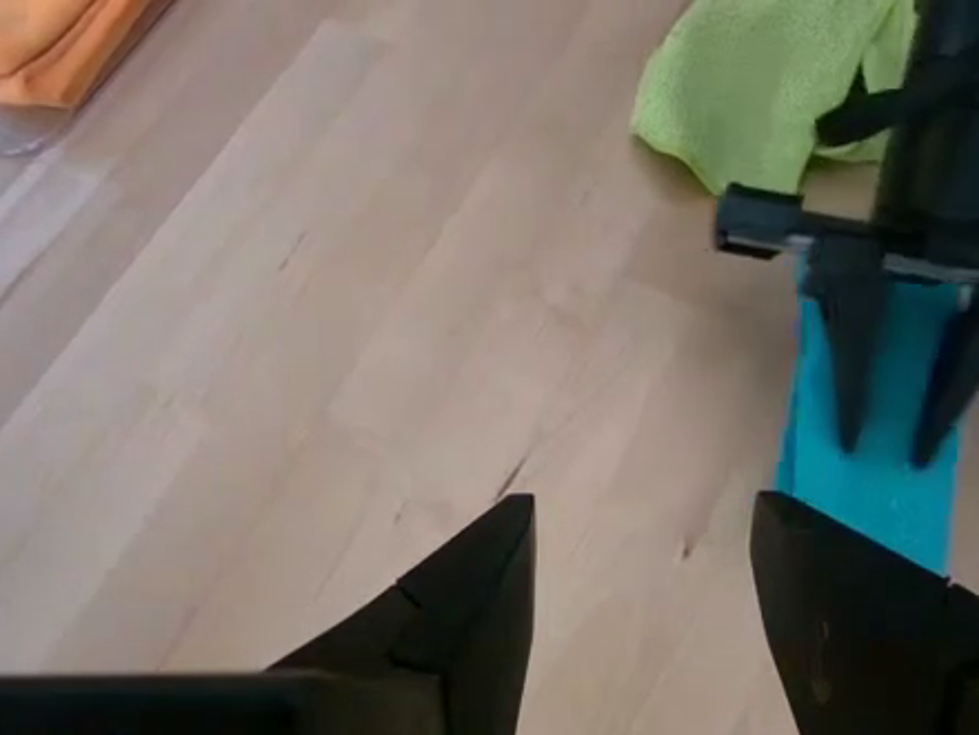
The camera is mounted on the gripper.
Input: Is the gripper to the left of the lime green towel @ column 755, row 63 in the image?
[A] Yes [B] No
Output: A
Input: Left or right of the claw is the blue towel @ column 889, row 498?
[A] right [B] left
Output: A
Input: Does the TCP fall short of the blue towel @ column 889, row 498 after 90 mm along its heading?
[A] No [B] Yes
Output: B
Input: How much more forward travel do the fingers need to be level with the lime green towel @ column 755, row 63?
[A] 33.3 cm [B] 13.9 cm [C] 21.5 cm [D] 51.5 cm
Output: A
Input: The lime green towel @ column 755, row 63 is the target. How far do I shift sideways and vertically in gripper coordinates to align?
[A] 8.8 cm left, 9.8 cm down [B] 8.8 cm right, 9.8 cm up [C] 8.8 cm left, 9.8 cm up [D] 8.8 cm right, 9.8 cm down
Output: B
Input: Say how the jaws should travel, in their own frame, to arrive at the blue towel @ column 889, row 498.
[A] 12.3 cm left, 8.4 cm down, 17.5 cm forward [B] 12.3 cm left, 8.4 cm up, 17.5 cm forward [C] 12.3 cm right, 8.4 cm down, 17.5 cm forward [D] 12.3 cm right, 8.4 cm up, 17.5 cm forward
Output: C
